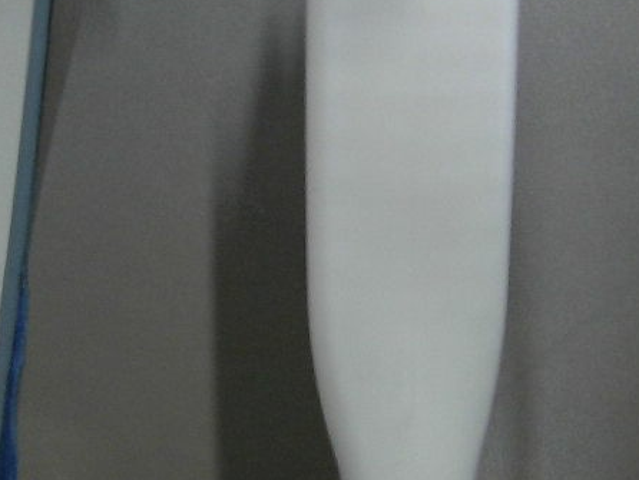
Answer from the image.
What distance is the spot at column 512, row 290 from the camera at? 217 mm.
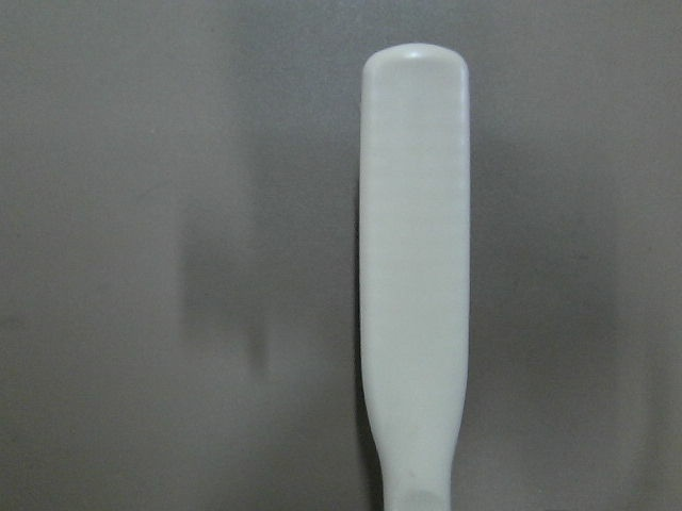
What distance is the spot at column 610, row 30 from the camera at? 224 mm.
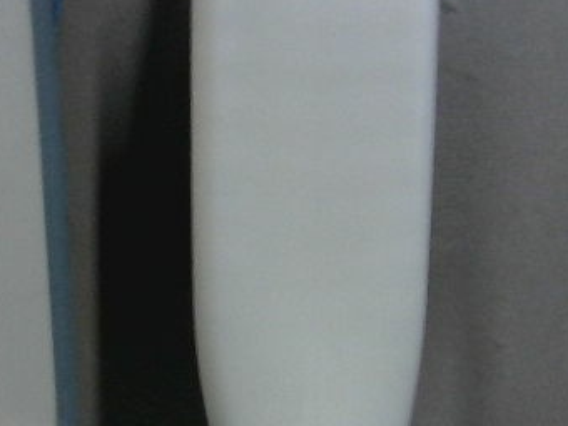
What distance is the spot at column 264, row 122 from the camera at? 117 mm.
